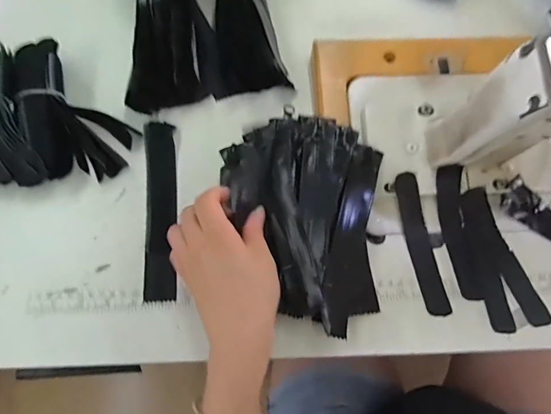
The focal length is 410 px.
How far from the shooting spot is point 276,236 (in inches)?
14.86

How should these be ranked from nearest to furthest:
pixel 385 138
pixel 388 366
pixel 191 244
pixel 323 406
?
1. pixel 191 244
2. pixel 385 138
3. pixel 323 406
4. pixel 388 366

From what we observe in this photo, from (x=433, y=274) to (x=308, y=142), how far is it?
0.178 metres

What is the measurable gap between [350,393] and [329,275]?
241 millimetres

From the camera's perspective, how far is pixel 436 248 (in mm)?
412

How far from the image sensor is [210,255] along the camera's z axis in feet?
1.096

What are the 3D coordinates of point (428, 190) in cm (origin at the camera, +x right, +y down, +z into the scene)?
(15.6, -1.7, 41.8)

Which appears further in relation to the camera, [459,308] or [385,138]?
[385,138]

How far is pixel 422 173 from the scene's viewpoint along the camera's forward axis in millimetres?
420

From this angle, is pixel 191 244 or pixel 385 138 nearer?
pixel 191 244

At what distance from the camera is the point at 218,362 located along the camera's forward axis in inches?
12.22

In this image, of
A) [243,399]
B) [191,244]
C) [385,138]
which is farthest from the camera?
[385,138]

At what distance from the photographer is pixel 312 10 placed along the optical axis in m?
0.535

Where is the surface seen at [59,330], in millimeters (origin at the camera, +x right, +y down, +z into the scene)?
(-199, 113, 371)

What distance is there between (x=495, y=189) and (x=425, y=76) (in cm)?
14.7

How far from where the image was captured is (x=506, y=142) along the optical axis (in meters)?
0.336

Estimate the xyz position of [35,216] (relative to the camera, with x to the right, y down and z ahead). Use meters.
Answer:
(-0.247, 0.010, 0.412)

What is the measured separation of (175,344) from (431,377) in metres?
0.394

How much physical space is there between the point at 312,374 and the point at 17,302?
0.355 m

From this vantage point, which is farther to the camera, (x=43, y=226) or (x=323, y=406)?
(x=323, y=406)

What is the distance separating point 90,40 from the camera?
495mm

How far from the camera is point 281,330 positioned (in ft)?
1.202

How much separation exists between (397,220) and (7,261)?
393mm
